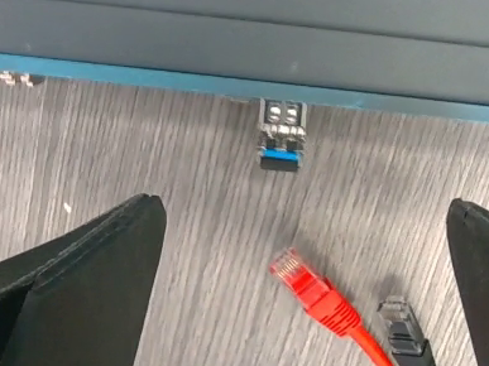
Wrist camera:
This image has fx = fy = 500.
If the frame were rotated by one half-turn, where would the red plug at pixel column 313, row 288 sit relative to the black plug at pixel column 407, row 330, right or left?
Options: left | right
right
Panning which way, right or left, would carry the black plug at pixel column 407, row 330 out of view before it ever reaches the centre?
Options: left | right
left
